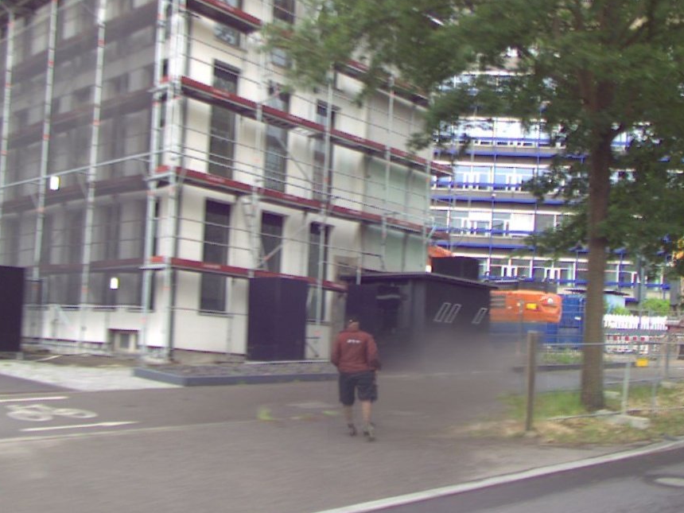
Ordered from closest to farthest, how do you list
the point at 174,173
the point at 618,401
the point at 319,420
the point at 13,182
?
the point at 319,420, the point at 618,401, the point at 174,173, the point at 13,182

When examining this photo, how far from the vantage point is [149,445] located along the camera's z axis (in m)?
7.97

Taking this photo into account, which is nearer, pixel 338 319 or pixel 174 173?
pixel 174 173

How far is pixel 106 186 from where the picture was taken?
19366mm

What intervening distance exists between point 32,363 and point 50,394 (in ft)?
17.2

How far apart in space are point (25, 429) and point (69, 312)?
45.8 feet

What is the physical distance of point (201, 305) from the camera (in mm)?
19512

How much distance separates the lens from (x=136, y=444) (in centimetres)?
795

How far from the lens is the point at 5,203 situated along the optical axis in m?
22.9

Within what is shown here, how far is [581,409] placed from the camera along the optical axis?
1178 centimetres

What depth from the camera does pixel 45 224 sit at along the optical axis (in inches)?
835

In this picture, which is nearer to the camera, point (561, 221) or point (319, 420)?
point (319, 420)

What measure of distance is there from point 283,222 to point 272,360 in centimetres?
566

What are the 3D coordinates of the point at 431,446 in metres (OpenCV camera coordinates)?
(1.03, 2.13, 9.19)

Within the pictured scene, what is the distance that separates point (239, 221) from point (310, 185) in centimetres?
203

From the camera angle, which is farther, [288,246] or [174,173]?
[288,246]

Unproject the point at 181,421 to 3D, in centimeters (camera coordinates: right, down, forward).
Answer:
(-197, 195, 944)

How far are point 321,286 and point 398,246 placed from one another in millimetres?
4613

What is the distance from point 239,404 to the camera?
11310mm

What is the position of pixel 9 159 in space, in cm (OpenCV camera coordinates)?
(-1075, -304, 2493)

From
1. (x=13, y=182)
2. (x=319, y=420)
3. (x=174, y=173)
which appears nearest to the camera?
(x=319, y=420)

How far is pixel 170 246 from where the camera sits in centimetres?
1897

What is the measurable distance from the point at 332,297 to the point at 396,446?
14222mm
